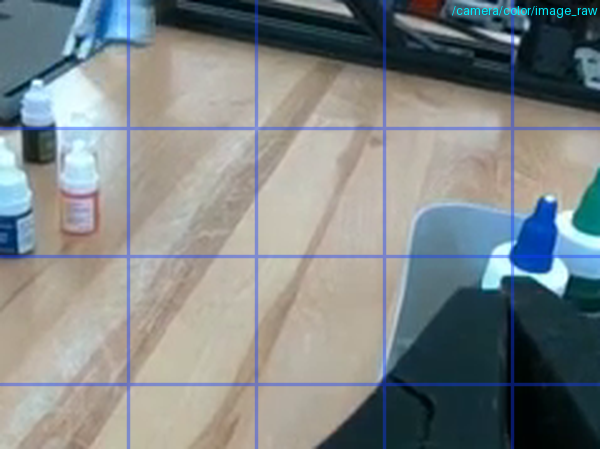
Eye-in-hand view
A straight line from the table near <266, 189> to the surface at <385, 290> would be 116 mm long.
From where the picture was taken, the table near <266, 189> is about 502 mm away.
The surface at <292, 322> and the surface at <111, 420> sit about 96 mm from each other.
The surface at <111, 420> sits 333 mm from the camera.
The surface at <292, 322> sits 393 mm from the camera.
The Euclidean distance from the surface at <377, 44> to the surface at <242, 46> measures 118 mm.
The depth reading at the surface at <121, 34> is 279 mm.
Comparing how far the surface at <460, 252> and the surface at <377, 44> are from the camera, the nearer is the surface at <460, 252>.
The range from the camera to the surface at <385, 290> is 422 mm.
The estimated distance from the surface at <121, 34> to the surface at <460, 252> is 163 mm.
